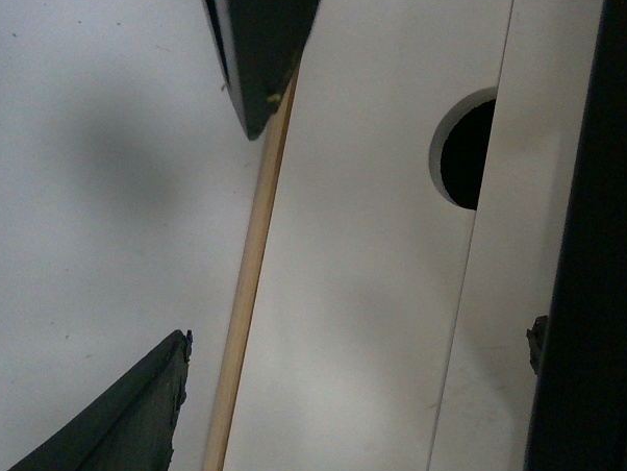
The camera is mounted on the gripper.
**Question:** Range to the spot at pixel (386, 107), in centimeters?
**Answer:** 16.0 cm.

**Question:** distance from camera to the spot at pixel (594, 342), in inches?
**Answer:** 2.7 in.

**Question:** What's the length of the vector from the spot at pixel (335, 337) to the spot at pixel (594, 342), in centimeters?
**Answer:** 10.2 cm.

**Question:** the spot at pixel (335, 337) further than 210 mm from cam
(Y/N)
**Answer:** N.

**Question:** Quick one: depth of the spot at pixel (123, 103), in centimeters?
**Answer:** 17.1 cm.

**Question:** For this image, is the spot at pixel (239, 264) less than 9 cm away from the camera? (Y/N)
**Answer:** N.

